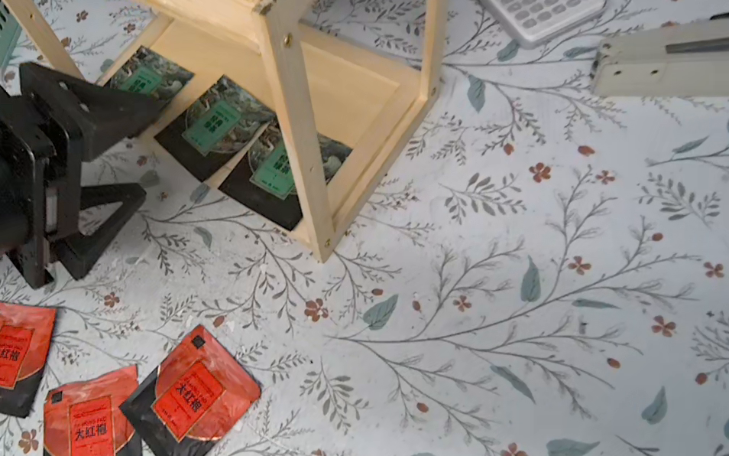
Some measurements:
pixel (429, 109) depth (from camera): 488 millimetres.
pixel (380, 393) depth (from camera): 374 millimetres.
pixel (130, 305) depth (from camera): 412 millimetres.
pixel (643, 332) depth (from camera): 390 millimetres.
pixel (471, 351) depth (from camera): 387 millimetres.
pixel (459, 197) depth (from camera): 449 millimetres.
